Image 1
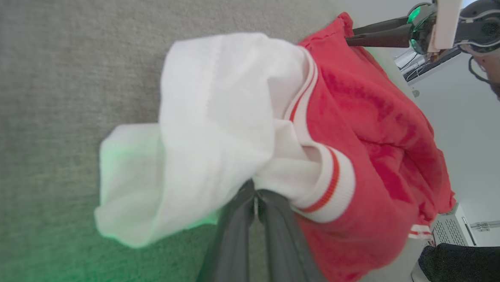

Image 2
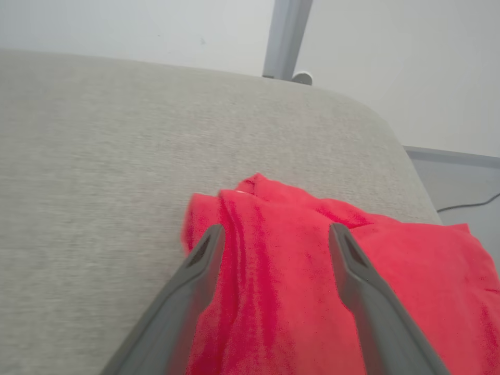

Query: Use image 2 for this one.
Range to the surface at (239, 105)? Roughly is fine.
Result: 300 mm
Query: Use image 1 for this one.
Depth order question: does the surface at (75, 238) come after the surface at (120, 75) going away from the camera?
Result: no
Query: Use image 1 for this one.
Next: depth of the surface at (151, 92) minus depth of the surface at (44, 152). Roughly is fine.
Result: 24 mm
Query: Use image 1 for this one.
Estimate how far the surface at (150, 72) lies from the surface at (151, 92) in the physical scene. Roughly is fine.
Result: 10 mm
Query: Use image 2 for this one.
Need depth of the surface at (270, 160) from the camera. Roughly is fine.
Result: 252 mm
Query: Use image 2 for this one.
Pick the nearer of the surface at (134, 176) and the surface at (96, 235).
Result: the surface at (96, 235)
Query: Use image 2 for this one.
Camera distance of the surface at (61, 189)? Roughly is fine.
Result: 196 mm
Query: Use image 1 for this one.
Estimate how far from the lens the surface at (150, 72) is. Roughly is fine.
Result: 92 mm
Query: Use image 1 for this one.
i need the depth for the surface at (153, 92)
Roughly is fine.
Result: 90 mm
